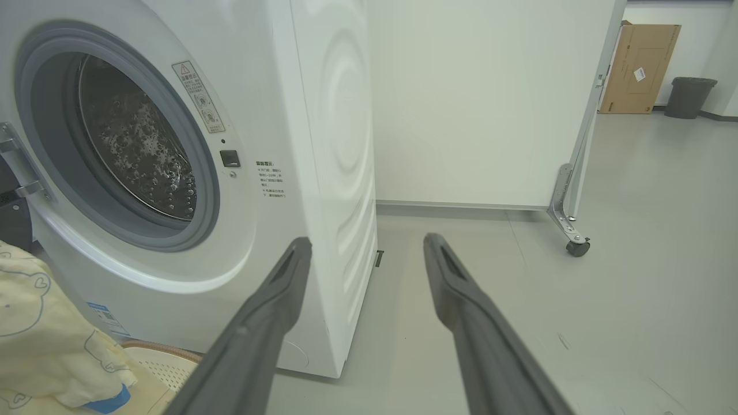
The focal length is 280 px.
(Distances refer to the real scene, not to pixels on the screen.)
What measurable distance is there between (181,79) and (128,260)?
382mm

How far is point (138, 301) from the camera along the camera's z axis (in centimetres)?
53.2

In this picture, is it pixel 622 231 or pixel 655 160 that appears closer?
pixel 622 231

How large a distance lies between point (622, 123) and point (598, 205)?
1.214m

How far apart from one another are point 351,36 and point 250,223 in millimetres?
340

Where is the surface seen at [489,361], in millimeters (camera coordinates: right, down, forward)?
(27, 35, 63)

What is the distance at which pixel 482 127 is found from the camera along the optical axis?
2.745 ft

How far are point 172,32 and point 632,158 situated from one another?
178.7 cm

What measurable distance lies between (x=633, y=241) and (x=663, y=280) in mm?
165

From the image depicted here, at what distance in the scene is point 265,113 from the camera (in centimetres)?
29.4

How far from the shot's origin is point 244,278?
430 millimetres

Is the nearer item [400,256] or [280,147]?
[280,147]

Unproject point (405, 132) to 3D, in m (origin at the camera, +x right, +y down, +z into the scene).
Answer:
(0.105, -0.222, 0.870)

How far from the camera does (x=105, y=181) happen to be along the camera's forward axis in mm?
501

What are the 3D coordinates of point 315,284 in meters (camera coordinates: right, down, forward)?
(-0.078, 0.113, 0.406)

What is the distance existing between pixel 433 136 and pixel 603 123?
64.66 inches

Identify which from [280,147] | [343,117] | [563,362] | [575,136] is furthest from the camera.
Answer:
[575,136]

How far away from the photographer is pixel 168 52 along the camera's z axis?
0.298 metres

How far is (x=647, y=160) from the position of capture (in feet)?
4.262

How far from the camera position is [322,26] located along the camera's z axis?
35.4cm

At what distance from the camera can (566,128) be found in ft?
2.669

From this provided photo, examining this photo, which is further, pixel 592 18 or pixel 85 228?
pixel 592 18

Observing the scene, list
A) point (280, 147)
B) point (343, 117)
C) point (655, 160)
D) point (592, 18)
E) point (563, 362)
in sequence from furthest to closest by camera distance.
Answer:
1. point (655, 160)
2. point (592, 18)
3. point (563, 362)
4. point (343, 117)
5. point (280, 147)
